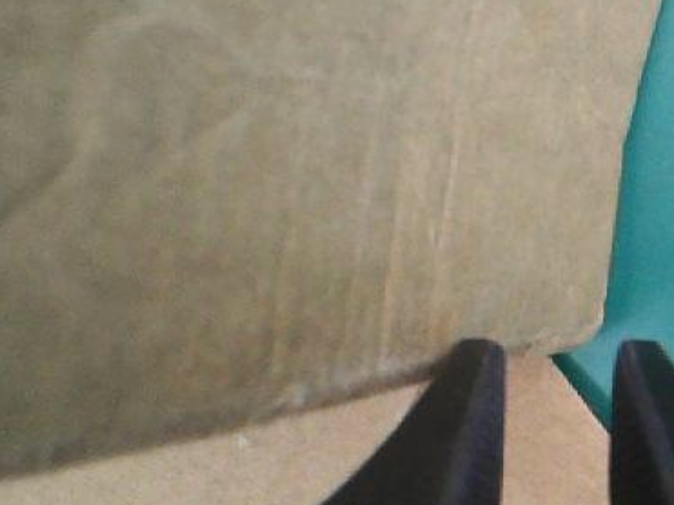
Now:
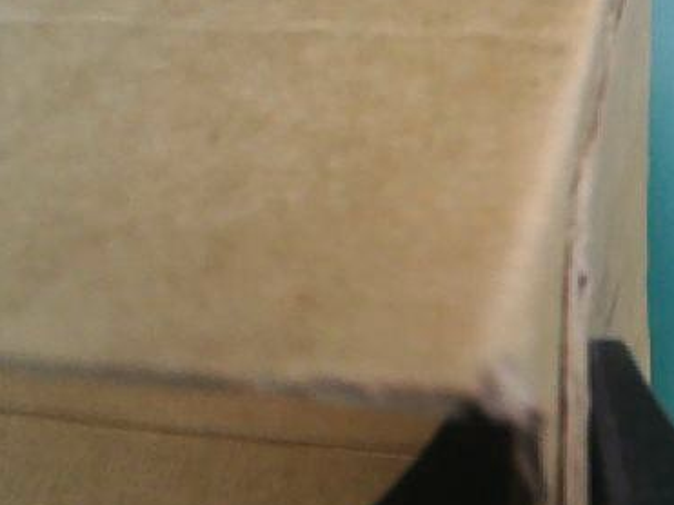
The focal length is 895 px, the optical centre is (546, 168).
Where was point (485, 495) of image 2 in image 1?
on the gripper
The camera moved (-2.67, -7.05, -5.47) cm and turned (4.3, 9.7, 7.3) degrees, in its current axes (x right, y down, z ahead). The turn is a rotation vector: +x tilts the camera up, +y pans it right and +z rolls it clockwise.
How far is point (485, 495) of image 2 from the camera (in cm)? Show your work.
Same point in image 1: it moves with the camera, so can't triangulate
Depth ≈ 8.1 cm
